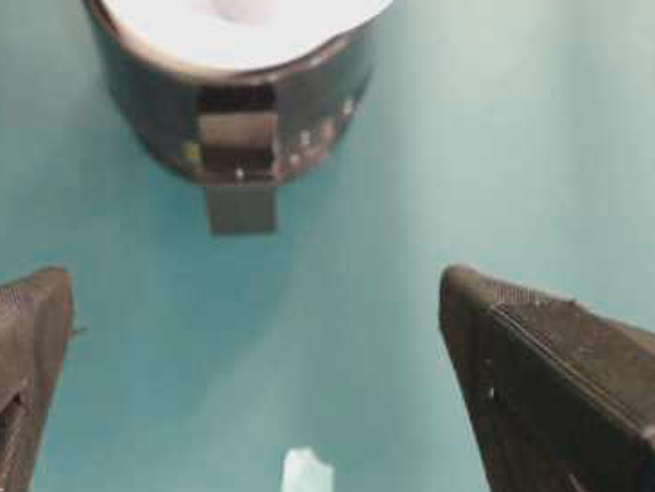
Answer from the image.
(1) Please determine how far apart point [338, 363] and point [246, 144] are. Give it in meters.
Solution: About 0.070 m
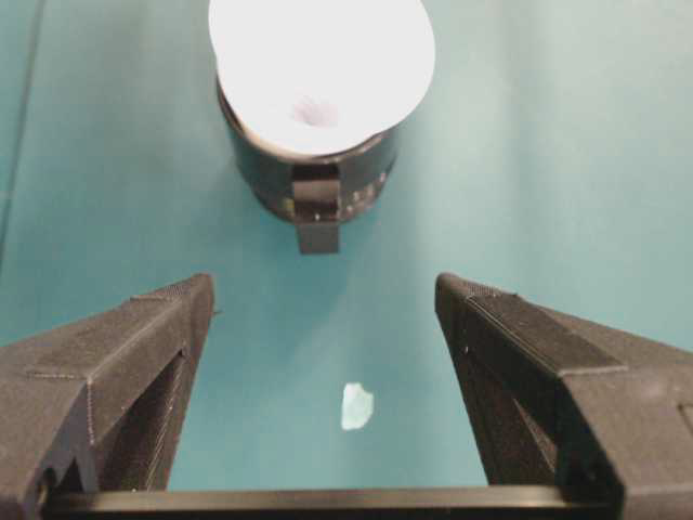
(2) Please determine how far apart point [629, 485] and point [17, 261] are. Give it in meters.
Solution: About 0.272 m
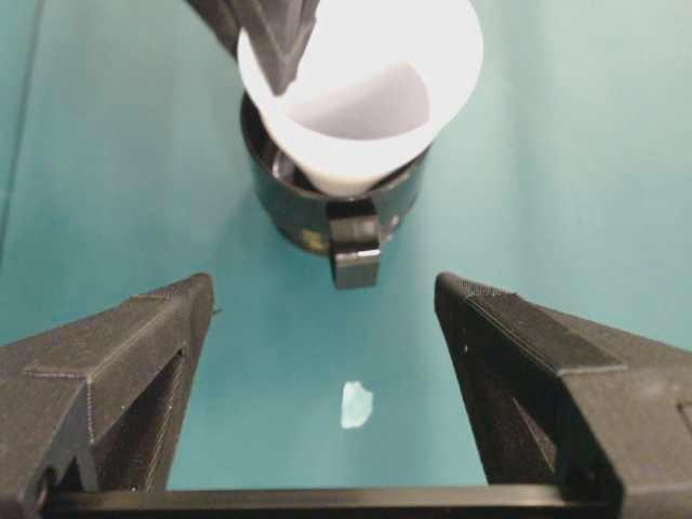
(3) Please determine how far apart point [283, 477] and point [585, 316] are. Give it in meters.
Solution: About 0.137 m
